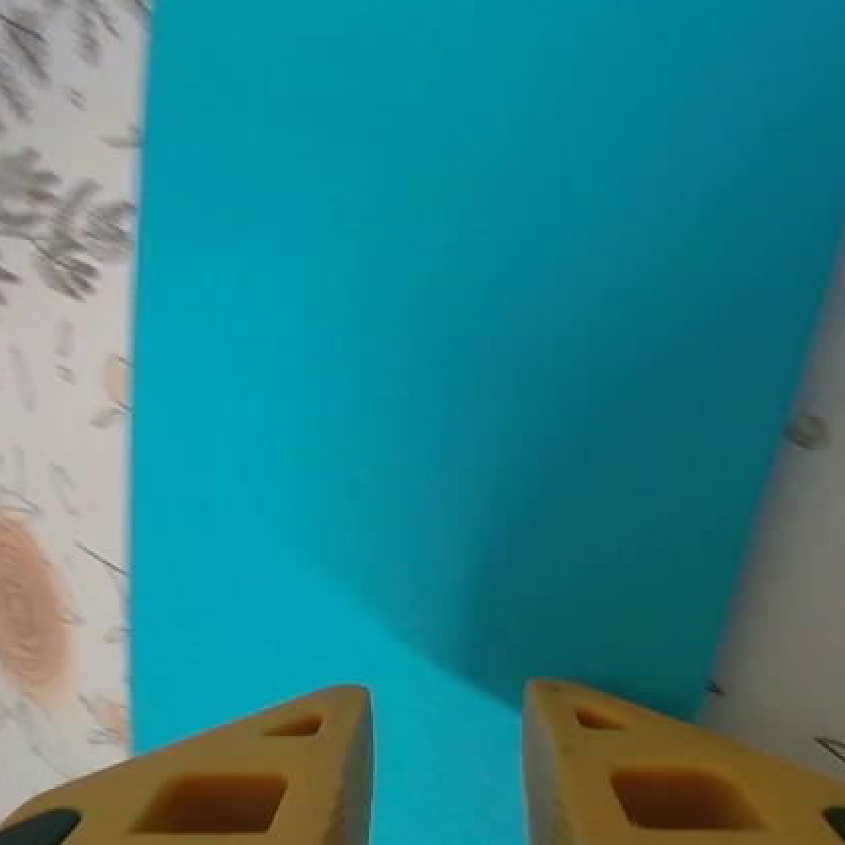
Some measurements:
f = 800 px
### What's the forward offset of the cyan-blue paper sheet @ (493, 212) from the fingertips along the tool axis, in millimetres?
approximately 21 mm

### What's the sideways correction so the jaws line up with the cyan-blue paper sheet, in millimetres?
right: 5 mm

